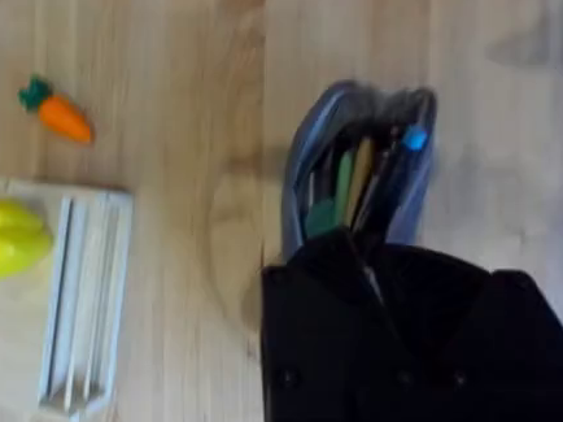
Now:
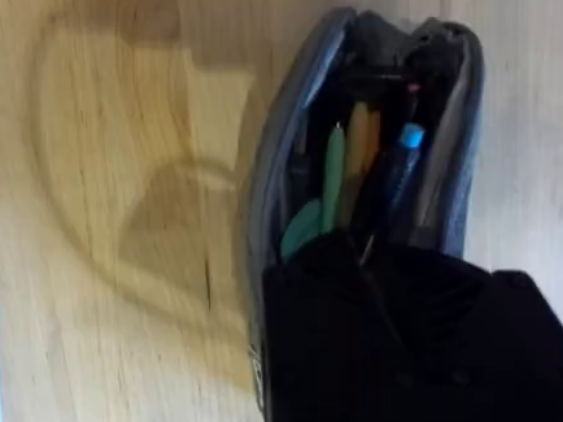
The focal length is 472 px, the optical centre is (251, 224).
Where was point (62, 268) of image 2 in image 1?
[173, 243]
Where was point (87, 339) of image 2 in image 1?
[180, 295]
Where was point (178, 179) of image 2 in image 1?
[253, 189]
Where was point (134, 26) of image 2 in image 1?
[237, 97]
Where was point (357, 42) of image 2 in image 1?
[365, 103]
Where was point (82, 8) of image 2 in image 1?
[209, 87]
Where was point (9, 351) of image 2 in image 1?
[129, 299]
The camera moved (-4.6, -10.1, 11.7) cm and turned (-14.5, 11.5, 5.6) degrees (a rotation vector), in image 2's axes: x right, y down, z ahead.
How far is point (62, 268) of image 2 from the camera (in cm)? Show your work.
In image 1: (173, 243)
Lens distortion: small
Corrected for the turn = (173, 243) rotated by (14.5, -11.5, -5.6) degrees = (64, 133)
Shift in y = 133 - 268 = -135 px
Pixels from centre = 133 - 224 = -91 px
Depth = (focal length * move down - pixels from centre * move ahead) / shift = (472 * (-10.1) - (-91) * 11.7) / (-135) = (-4767.2 - (-1064.7)) / (-135) = -3702.5 / (-135) = 27.4 cm
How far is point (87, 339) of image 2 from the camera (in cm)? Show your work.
In image 1: (180, 295)
Lens distortion: small
Corrected for the turn = (180, 295) rotated by (14.5, -11.5, -5.6) degrees = (81, 187)
Shift in y = 187 - 339 = -152 px
Pixels from centre = 187 - 224 = -37 px
Depth = (focal length * move down - pixels from centre * move ahead) / shift = (472 * (-10.1) - (-37) * 11.7) / (-152) = (-4767.2 - (-432.9)) / (-152) = -4334.3 / (-152) = 28.5 cm
